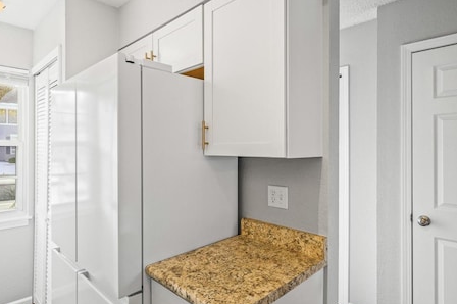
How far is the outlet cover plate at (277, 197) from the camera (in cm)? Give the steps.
Opposite edges: (277, 185), (277, 208)
True span ≈ 11.9 cm
Span in pixels = 208 - 185 = 23 px
Focal length ≈ 300 px
Distance = focal length * true span / span in pixels = 300 * 11.9 / 23 = 155.2 cm
